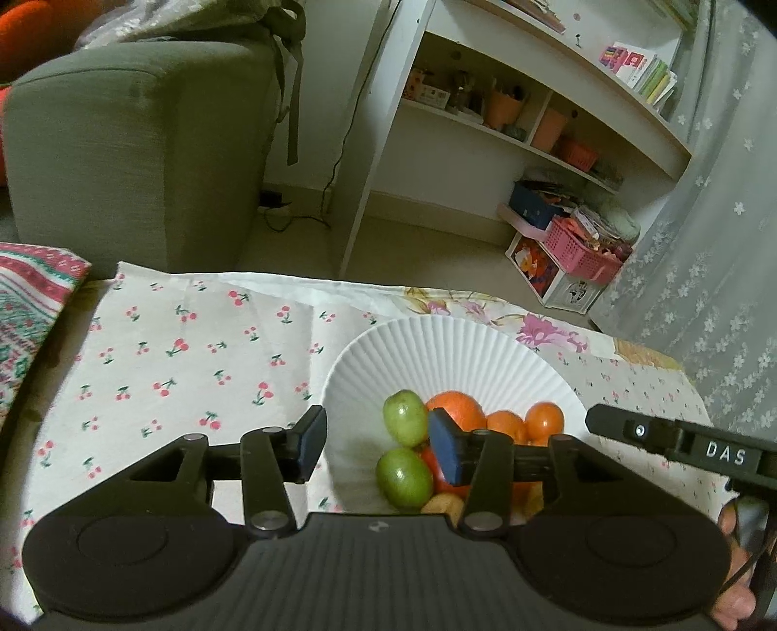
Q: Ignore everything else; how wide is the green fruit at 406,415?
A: roughly 0.027 meters
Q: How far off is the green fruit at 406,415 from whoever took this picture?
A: 0.211 meters, roughly.
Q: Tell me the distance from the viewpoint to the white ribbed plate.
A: Maybe 0.267 meters.
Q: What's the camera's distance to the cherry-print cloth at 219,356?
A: I'd estimate 0.249 meters.
